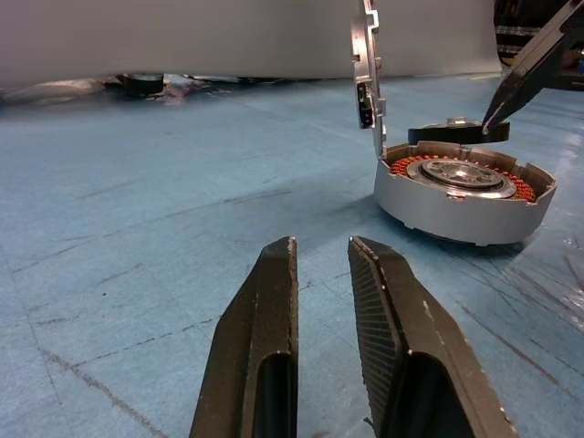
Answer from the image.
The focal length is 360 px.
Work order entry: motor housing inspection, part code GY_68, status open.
Input: The spot @ (x=453, y=133) — depth?
Output: About 0.297 m
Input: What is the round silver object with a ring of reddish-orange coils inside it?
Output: It looks like the stator of an electric motor in its housing.
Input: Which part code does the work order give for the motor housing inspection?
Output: Part code GY_68
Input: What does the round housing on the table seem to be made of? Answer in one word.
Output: Metal
Input: Need depth of the surface at (x=136, y=117) from the camera.
Output: About 0.391 m
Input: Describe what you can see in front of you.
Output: My gripper's two dark jaws reach over a scuffed blue surface, with a round silver motor-like part at the right and another dark tool or gripper reaching in above it.
